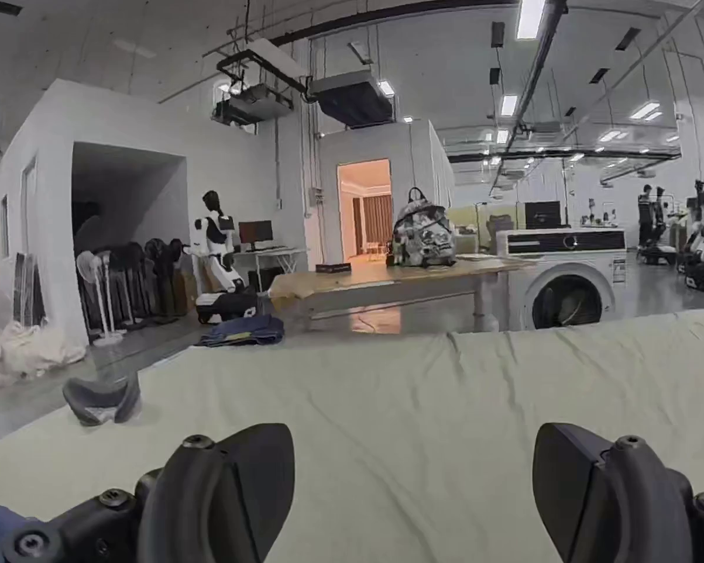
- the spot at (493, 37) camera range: 5.51 metres.
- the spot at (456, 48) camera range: 6.07 metres.
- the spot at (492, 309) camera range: 1.44 metres.
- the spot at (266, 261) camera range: 5.66 metres.
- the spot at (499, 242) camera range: 1.42 metres.
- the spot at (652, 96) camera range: 4.46 metres.
